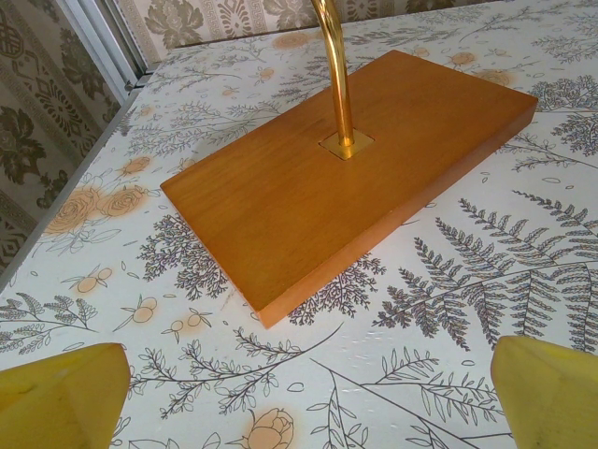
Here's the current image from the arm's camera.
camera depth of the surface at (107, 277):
21.3 centimetres
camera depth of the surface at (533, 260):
17.2 centimetres
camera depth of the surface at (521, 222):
18.7 centimetres
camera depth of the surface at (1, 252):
30.3 centimetres
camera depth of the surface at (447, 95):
24.3 centimetres
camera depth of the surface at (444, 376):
14.7 centimetres
